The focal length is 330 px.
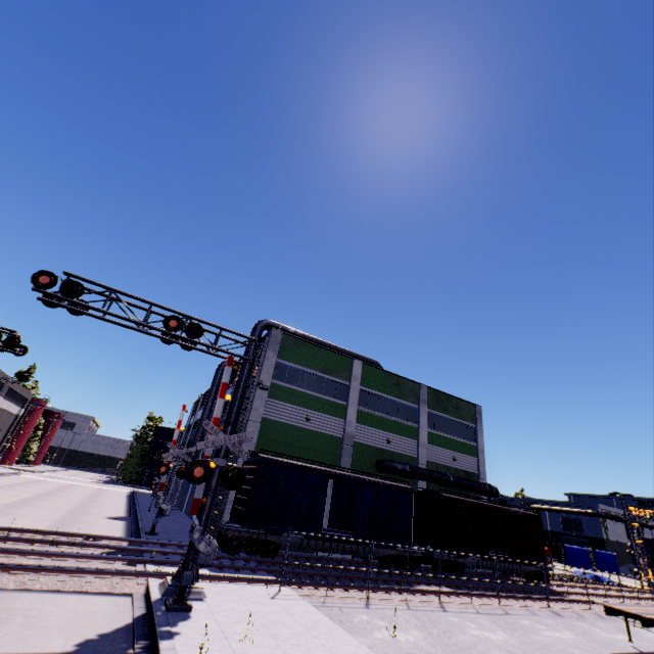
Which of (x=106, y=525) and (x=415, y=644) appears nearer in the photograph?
(x=415, y=644)

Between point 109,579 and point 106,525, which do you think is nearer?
point 109,579

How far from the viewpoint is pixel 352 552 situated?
18906 mm

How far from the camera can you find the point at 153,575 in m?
11.5

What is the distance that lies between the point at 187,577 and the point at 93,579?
3.77m

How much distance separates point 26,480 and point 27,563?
41.1 meters

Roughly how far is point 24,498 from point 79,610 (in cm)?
2563

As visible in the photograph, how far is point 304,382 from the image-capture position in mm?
26797

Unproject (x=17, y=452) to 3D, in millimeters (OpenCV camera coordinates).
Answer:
(-58639, 23746, 62031)

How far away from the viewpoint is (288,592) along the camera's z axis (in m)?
12.6

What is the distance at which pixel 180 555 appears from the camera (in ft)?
50.5

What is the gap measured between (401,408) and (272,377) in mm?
12965

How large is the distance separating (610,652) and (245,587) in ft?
51.3

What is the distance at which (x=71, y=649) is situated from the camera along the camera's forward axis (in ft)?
22.7

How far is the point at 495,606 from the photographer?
54.8 feet

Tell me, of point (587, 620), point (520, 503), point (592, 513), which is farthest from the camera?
point (520, 503)

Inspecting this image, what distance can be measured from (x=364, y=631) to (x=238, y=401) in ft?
30.1

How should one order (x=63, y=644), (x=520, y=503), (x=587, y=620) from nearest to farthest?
(x=63, y=644)
(x=587, y=620)
(x=520, y=503)

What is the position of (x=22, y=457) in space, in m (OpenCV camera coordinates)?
(-65.95, 28.26, 70.94)

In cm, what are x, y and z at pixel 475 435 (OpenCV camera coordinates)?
(1559, 1141, 3428)

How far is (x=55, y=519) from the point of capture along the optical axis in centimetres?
2005

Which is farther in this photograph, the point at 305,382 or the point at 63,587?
the point at 305,382

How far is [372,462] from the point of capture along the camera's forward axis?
27234 millimetres
